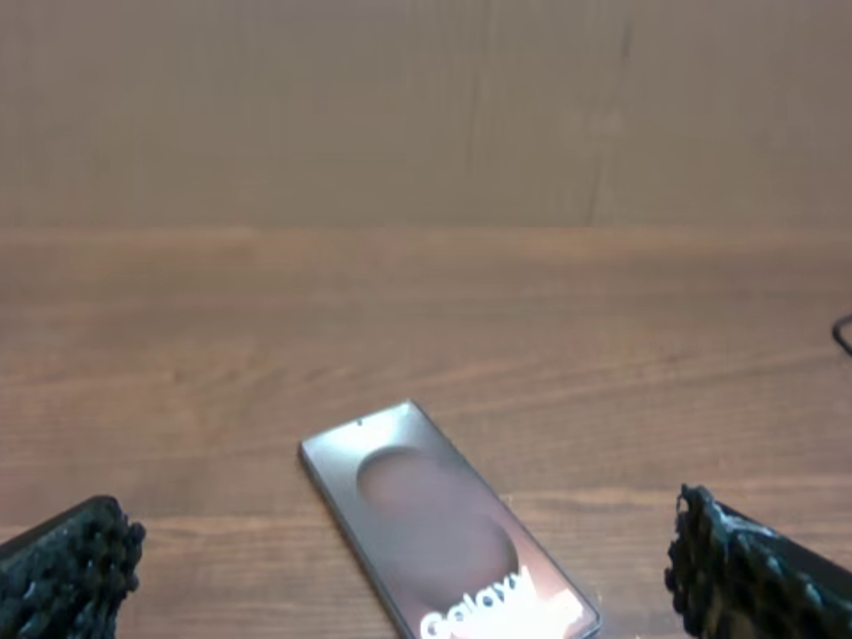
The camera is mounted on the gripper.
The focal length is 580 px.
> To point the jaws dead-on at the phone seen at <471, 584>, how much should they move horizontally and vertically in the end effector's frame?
Right 2.9cm and down 15.0cm.
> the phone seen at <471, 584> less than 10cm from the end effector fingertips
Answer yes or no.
No.
